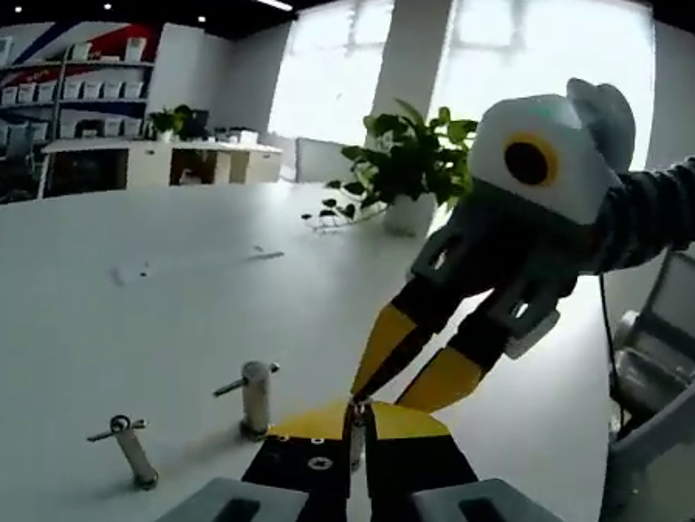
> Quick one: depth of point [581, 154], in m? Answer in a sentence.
The depth of point [581, 154] is 0.108 m.
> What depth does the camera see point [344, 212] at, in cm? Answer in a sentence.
Looking through the camera, point [344, 212] is about 74.1 cm away.
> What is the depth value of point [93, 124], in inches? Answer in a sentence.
Point [93, 124] is at a depth of 133.9 in.
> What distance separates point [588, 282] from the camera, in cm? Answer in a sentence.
Looking through the camera, point [588, 282] is about 83.5 cm away.
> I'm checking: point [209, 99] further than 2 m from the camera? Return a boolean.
True
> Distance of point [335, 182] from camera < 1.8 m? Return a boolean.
True
